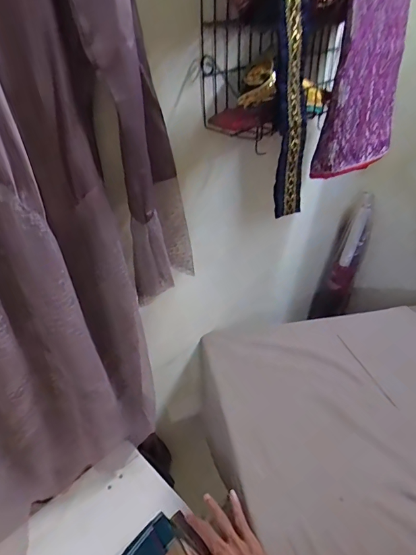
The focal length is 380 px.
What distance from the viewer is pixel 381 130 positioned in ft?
2.33

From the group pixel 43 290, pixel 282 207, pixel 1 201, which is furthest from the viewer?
pixel 282 207

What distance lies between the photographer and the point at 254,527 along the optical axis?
52.6cm

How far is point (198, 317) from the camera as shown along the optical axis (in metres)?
0.85

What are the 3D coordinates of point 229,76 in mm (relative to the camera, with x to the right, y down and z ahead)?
(33, -309, 576)

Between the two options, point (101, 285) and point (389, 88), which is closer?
point (101, 285)

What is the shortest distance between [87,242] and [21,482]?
0.37 metres

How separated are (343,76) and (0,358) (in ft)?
2.06

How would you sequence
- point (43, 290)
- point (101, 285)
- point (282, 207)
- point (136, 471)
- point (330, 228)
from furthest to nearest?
point (330, 228) → point (136, 471) → point (282, 207) → point (101, 285) → point (43, 290)

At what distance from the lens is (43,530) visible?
0.64 m

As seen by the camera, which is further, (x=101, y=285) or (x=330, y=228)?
(x=330, y=228)

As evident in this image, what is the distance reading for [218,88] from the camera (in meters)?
0.57

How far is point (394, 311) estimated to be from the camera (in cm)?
79.5

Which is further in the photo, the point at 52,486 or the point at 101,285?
the point at 52,486

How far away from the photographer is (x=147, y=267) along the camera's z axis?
54.4 cm

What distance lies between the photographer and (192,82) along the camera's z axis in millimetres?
539

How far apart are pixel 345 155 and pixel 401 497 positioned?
0.55 metres

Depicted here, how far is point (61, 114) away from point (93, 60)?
0.213 feet

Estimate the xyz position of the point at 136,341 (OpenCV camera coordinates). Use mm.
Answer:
(-111, 100, 599)

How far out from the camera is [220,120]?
1.949 feet

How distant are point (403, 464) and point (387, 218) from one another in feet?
2.42

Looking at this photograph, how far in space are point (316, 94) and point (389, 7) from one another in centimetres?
22.4

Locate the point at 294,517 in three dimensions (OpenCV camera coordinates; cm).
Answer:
(12.0, 33.3, 52.9)
